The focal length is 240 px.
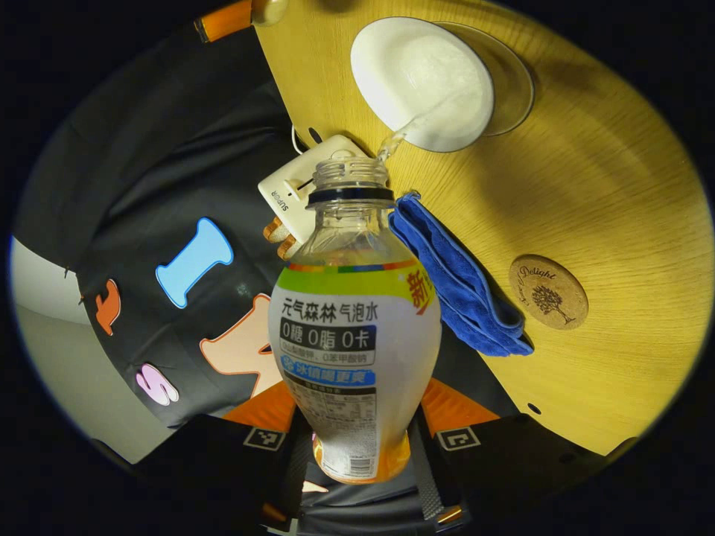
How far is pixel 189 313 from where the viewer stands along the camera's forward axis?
55.1 centimetres

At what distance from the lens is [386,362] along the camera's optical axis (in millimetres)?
62

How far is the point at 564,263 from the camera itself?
13.3 cm

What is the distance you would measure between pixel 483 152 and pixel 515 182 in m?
0.034

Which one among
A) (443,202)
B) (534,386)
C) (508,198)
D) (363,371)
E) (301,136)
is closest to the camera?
(363,371)

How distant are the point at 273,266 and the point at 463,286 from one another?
0.469 m

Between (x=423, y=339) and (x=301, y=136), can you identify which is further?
(x=301, y=136)

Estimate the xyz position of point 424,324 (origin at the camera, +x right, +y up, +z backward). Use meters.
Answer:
(0.020, -0.020, -0.069)

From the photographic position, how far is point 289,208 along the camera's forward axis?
276mm

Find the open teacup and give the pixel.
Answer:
(421, 82)

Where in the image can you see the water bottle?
(354, 327)

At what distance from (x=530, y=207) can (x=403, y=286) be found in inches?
5.65

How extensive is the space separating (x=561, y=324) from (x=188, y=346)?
834mm

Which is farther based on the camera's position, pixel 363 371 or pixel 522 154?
pixel 522 154

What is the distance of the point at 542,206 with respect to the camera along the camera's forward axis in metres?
0.124

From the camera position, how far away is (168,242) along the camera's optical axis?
20.62 inches

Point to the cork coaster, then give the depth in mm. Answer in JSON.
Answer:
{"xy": [548, 292], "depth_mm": 162}

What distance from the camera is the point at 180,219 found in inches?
20.44

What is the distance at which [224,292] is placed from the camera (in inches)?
22.05

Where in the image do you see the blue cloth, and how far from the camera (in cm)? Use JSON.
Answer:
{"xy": [459, 287], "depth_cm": 29.3}

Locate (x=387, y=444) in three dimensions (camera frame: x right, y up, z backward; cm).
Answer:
(1.3, -9.0, -7.9)
